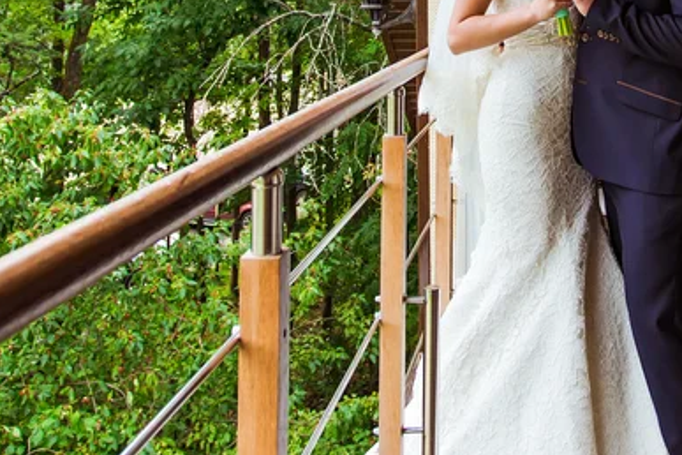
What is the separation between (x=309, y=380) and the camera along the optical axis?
10.1 metres

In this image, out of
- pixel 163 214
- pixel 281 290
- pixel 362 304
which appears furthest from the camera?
pixel 362 304

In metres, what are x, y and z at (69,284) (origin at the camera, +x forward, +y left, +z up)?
(0.64, 0.14, -0.03)

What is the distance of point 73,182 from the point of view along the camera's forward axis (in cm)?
822

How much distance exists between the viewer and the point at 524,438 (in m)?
2.09

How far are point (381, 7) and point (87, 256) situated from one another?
6.19 meters

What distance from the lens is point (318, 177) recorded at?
11.9 m

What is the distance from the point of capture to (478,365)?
2165 millimetres

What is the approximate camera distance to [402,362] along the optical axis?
208 cm

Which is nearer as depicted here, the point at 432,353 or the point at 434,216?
the point at 432,353

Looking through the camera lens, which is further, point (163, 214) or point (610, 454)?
point (610, 454)

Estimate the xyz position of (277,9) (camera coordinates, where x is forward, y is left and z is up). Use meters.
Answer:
(11.70, 0.60, 2.07)

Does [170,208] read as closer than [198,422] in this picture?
Yes

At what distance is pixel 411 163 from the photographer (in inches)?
458

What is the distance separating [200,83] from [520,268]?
392 inches

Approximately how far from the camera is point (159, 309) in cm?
791

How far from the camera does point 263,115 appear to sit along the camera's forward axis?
40.0ft

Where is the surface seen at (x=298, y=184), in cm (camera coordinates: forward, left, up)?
(1172, 40, 41)

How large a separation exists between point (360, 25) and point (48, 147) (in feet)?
14.5

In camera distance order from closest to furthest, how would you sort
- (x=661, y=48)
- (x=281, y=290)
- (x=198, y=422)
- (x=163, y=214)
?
(x=163, y=214), (x=281, y=290), (x=661, y=48), (x=198, y=422)

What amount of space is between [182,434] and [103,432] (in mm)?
1463

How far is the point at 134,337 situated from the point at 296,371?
252cm

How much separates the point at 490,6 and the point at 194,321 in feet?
19.1
